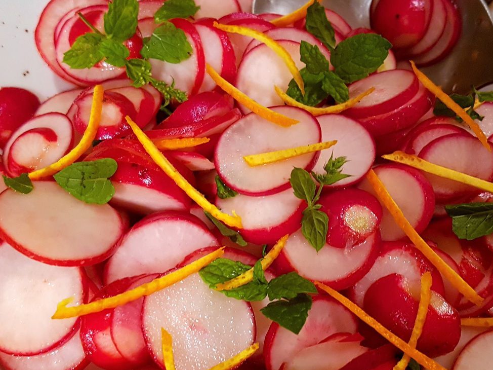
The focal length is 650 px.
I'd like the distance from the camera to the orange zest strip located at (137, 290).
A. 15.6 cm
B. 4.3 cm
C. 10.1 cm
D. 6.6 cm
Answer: A.
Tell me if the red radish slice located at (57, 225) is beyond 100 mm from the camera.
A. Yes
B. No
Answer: A.
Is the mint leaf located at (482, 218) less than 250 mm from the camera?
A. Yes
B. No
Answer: A.
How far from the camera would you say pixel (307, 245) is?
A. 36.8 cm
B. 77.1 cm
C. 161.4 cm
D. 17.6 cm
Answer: D.
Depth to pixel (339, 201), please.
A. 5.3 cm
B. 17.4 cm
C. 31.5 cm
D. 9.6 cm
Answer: B.
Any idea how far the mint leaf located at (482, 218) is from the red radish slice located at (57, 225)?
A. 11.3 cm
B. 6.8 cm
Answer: A.
